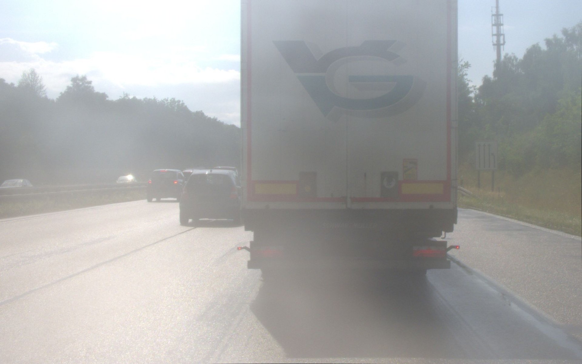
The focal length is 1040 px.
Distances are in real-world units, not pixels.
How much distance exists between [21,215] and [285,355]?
26.1m

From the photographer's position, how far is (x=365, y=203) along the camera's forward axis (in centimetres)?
1196

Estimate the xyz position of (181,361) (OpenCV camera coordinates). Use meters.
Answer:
(-0.90, 1.51, 8.63)

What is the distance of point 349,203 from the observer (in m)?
11.9

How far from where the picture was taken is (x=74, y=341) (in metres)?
9.25

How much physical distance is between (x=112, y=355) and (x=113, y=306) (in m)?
2.74

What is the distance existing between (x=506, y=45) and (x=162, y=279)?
18.0 feet

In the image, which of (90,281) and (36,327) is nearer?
(36,327)

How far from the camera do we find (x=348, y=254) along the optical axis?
12252 mm

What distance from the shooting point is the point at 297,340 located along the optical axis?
940 centimetres

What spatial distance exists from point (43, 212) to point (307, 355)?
28615 millimetres

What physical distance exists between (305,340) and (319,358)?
32.5 inches

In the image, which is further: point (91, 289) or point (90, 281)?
point (90, 281)

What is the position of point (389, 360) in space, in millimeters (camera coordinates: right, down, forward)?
(813, 1459, 8393)

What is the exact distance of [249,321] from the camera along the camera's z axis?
1181cm

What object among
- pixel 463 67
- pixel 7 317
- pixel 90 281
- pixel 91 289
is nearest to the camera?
pixel 7 317

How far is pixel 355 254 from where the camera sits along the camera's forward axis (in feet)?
40.2

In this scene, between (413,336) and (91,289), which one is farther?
(91,289)

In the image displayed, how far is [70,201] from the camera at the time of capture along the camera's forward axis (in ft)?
135

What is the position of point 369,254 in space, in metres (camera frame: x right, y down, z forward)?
(0.95, 0.89, 12.24)

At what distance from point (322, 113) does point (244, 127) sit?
923 mm

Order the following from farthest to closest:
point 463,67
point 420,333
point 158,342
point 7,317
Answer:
point 463,67
point 7,317
point 420,333
point 158,342

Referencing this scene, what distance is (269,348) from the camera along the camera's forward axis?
8896mm
